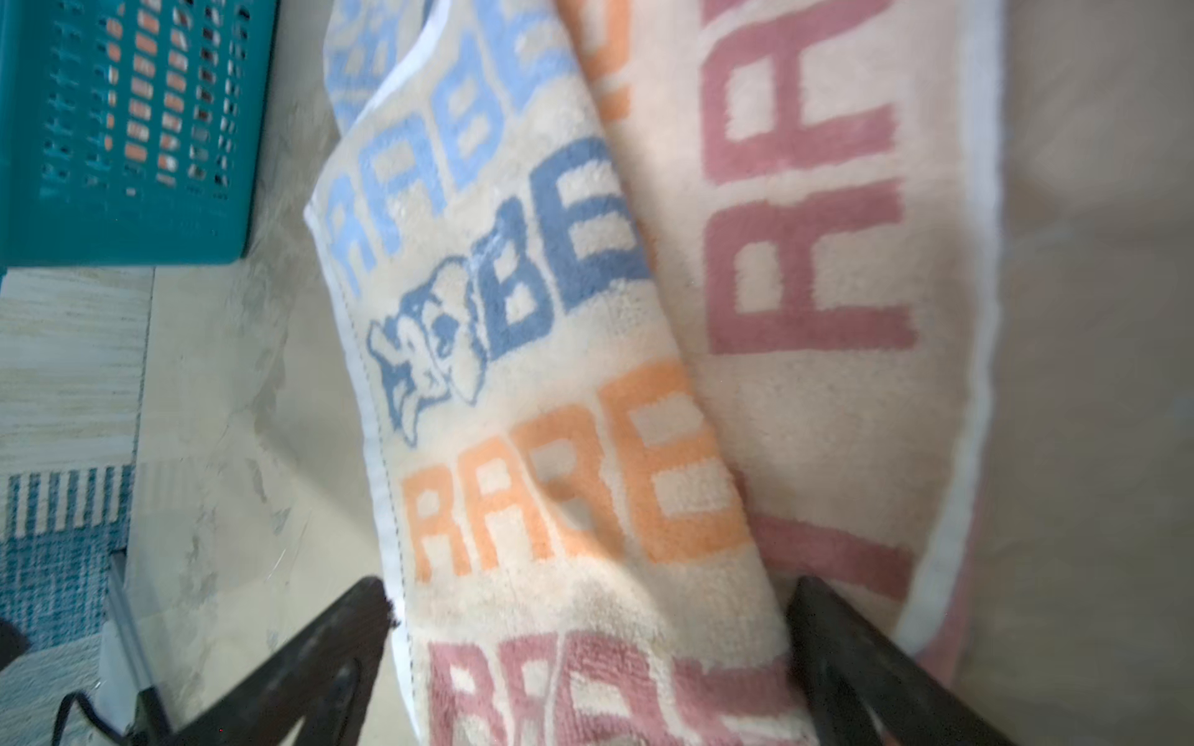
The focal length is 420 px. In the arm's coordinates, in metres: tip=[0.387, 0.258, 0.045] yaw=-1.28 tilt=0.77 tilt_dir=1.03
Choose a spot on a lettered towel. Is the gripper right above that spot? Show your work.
Lettered towel: at (578, 586)
Going straight down, the gripper lands at: (616, 585)
Offset right in the picture ≈ -0.012 m
Offset up in the picture ≈ -0.004 m
Picture right, in the arm's axes = (cos(yaw), sin(yaw)) = (cos(-1.28), sin(-1.28)) = (0.287, -0.958)
Picture up, in the arm's axes = (-sin(yaw), cos(yaw)) = (0.958, 0.287)
Move = offset right * picture right + offset up * picture up = -0.012 * (0.287, -0.958) + (-0.004) * (0.958, 0.287) = (-0.007, 0.010) m
Target = tip + move = (0.387, 0.258) + (-0.007, 0.010) = (0.380, 0.268) m
Distance to move = sqrt((-0.007)^2 + 0.010^2) = 0.012 m
Lined up (within 0.02 m)? 0.012 < 0.02, so yes
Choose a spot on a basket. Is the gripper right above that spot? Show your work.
Basket: at (130, 81)
Going straight down, the gripper lands at: (616, 585)
Offset right in the picture ≈ -0.268 m
Offset up in the picture ≈ 0.204 m
Picture right, in the arm's axes = (cos(yaw), sin(yaw)) = (cos(-1.28), sin(-1.28)) = (0.287, -0.958)
Picture up, in the arm's axes = (-sin(yaw), cos(yaw)) = (0.958, 0.287)
Move = offset right * picture right + offset up * picture up = -0.268 * (0.287, -0.958) + 0.204 * (0.958, 0.287) = (0.119, 0.315) m
Target = tip + move = (0.387, 0.258) + (0.119, 0.315) = (0.506, 0.573) m
Distance to move = sqrt(0.119^2 + 0.315^2) = 0.337 m
Lined up (within 0.02 m)? 0.337 >= 0.02, so no
